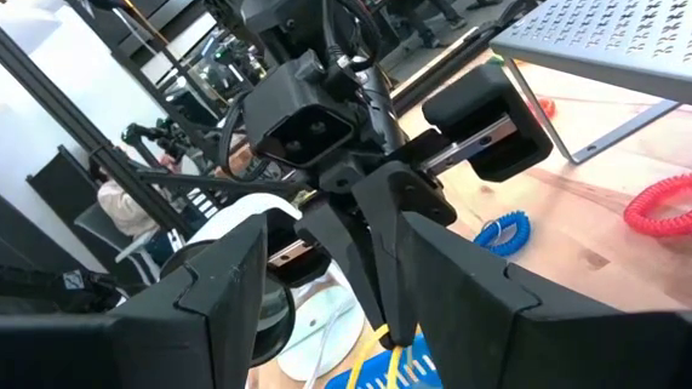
1. When the grey perforated stand at [608, 33] is dragged toward the photo's centre, which side of it leads, right or left? Return JSON.
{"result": "left"}
2. Nudging the grey perforated stand at [608, 33] so it sits nearer the image's vertical centre line means moving it which way, left or right? Return JSON.
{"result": "left"}
